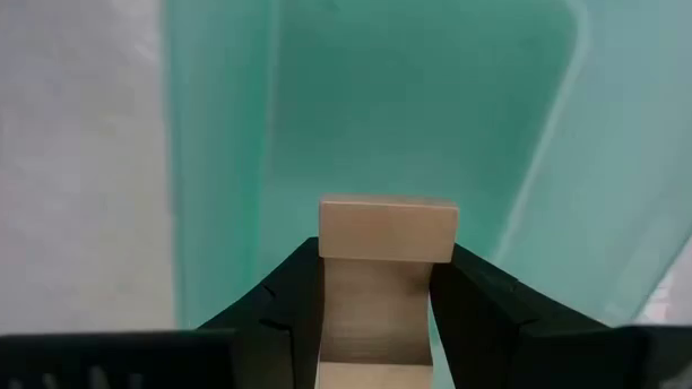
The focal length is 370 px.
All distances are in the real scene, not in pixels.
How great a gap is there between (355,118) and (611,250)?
13.3cm

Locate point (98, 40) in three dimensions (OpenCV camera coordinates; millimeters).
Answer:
(-96, -60, 142)

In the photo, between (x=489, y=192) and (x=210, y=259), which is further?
(x=210, y=259)

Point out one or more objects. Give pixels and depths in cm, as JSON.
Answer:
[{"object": "green bin", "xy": [420, 95], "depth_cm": 14.4}, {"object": "pale tan block", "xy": [387, 233], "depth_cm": 8.3}]

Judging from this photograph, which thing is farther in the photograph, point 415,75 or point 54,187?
point 54,187

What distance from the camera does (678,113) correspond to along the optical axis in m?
0.142

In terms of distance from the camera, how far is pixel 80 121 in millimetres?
155

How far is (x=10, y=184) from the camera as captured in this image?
16.8 cm

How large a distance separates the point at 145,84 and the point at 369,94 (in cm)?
9.0

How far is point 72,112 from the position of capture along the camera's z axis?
0.153m

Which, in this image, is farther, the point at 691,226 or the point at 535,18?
the point at 691,226

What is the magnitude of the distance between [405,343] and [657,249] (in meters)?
0.146

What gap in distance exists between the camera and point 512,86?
142mm

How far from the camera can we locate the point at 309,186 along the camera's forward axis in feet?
0.530

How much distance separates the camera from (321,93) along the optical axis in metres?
0.146

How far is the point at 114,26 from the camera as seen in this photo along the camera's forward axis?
14.0 centimetres

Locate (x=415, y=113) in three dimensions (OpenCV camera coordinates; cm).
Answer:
(2.8, -3.3, 14.7)

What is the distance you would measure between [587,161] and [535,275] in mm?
58
